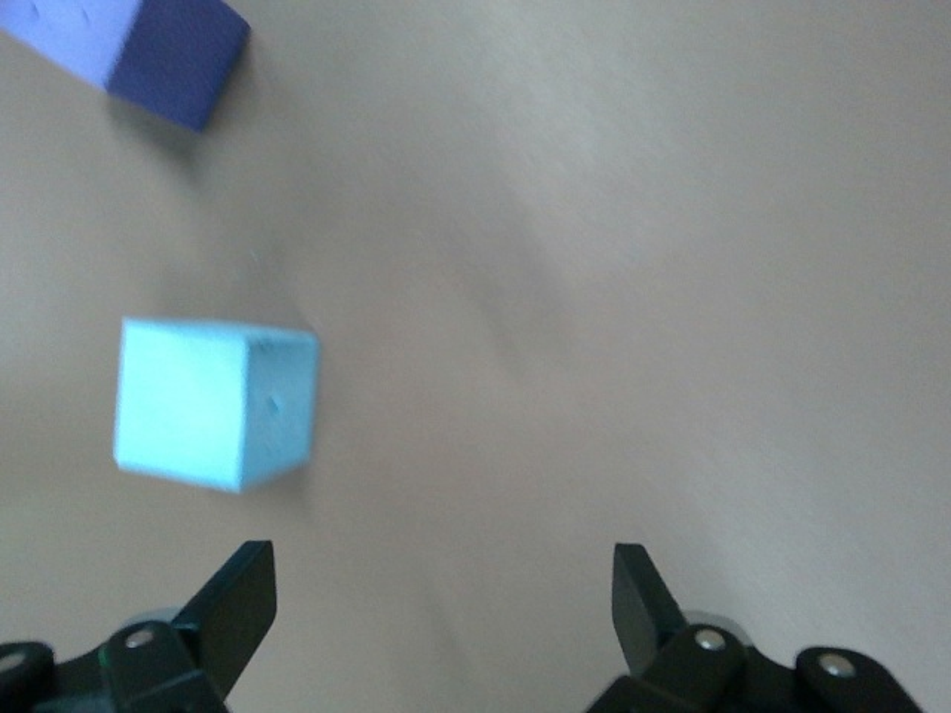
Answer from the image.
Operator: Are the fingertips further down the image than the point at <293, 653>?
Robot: No
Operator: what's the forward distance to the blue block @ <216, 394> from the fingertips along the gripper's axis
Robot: ~7.1cm
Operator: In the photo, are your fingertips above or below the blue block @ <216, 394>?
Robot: Below
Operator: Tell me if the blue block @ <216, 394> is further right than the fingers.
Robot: No
